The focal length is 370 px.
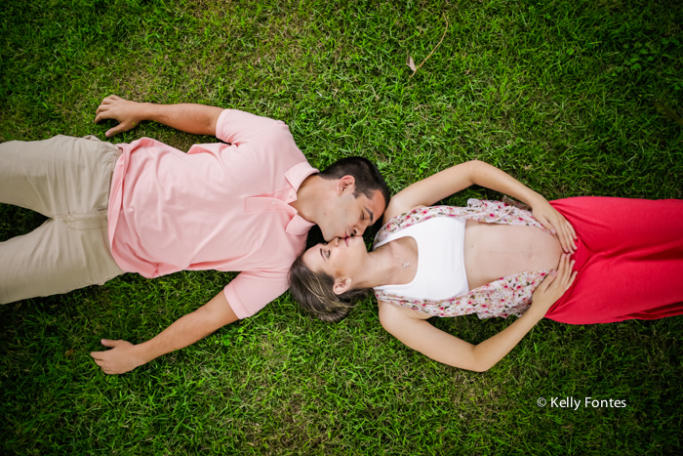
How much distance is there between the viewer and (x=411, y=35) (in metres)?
3.65

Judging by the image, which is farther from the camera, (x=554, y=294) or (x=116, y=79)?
(x=116, y=79)

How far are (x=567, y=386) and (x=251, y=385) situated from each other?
2992 mm

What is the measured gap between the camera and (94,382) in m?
3.48

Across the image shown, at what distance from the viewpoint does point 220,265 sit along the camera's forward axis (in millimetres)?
3152

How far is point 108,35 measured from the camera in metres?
3.64

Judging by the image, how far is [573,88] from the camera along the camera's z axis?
363 centimetres

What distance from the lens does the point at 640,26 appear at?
3.58 metres

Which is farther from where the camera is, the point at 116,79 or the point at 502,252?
the point at 116,79

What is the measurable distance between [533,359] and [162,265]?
139 inches

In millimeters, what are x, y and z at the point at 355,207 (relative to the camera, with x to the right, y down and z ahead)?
(111, -161, 2930)

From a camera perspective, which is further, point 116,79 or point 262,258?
point 116,79

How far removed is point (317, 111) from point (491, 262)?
212cm

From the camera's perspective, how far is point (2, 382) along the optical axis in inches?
136

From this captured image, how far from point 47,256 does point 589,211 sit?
4.33 metres

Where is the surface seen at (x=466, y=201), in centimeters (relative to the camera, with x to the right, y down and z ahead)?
(123, -26, 364)

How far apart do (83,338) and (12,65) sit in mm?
2721

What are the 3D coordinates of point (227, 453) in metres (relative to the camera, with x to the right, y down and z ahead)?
(-1.06, 2.10, 3.47)

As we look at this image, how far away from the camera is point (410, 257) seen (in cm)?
312

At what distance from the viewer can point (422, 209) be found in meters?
3.18

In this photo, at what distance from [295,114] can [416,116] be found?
1.18 metres
